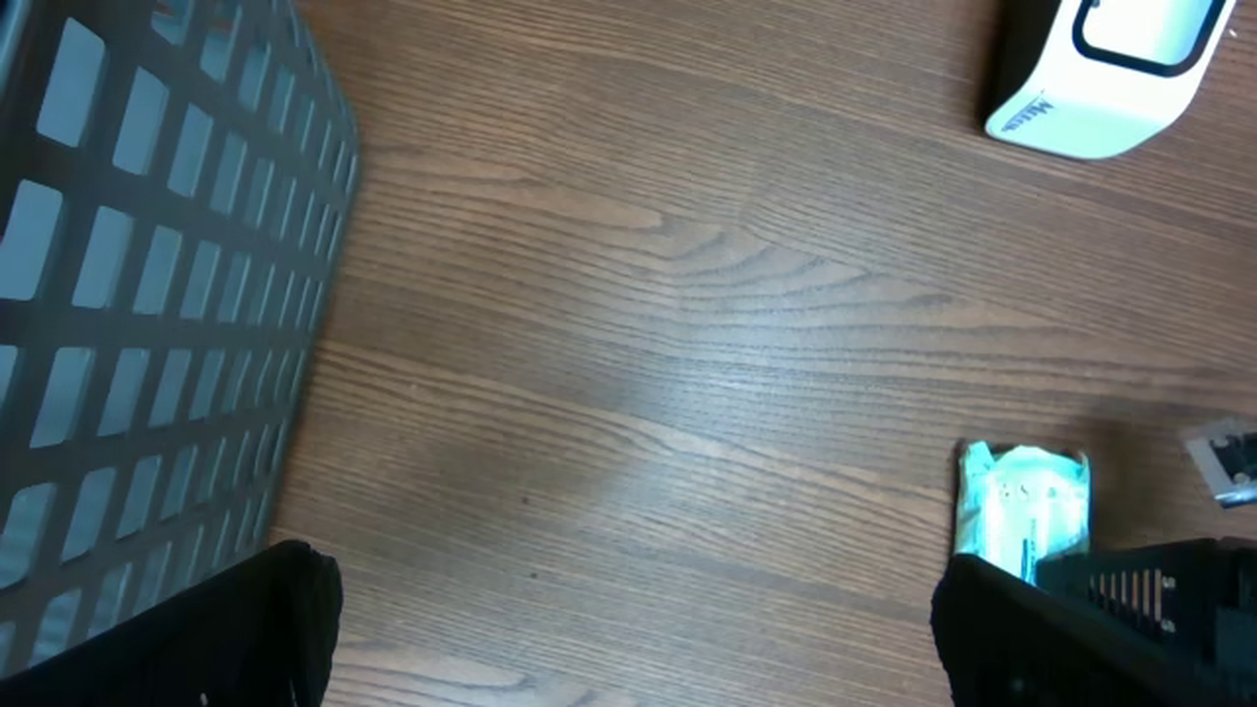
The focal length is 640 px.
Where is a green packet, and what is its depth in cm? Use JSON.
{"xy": [1024, 501], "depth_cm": 37.4}
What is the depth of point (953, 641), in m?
0.091
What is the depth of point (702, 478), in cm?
38.4
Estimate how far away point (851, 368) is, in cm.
39.2
